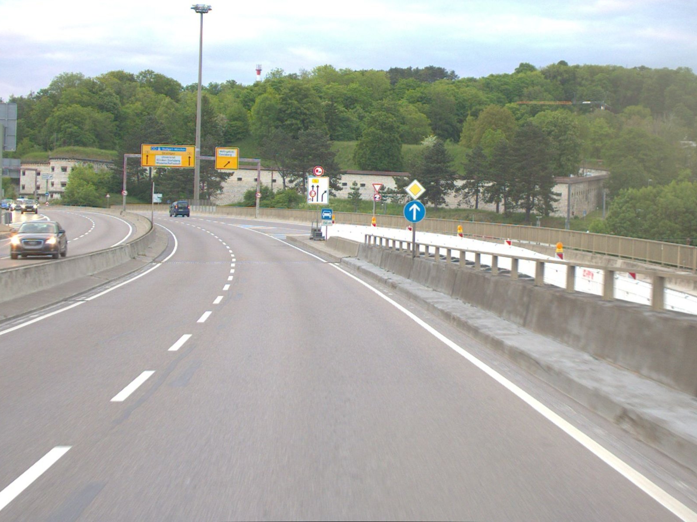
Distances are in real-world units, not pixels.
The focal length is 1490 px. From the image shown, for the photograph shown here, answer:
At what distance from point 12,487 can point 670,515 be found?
152 inches

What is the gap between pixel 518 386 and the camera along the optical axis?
14.9m

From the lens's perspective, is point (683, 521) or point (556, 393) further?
point (556, 393)

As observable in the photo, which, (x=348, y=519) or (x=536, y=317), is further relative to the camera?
(x=536, y=317)

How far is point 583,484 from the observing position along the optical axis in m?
9.18

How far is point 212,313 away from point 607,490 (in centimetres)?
1813

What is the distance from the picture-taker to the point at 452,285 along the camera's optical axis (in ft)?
109

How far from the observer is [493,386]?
14919 millimetres

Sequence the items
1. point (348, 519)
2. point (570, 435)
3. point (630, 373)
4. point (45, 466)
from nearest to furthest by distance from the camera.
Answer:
point (348, 519) → point (45, 466) → point (570, 435) → point (630, 373)

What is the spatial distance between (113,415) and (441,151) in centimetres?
2820

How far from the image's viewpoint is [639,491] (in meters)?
8.92

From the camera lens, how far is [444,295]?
1194 inches

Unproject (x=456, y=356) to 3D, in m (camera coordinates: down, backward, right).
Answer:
(1.17, -18.32, 1.32)

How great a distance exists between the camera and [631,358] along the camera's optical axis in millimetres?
15174

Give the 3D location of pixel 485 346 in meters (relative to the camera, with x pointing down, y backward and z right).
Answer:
(1.14, -20.05, 1.84)

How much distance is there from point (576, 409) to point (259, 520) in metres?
5.79

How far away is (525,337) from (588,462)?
9.47m

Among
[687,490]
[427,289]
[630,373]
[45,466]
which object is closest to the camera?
[687,490]

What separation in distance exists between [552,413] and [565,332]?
6.57 meters

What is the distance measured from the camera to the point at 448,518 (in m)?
8.02

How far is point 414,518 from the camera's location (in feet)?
26.4

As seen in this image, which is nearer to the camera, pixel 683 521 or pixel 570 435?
pixel 683 521

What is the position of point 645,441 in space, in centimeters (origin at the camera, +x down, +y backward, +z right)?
(134, -1115, 222)
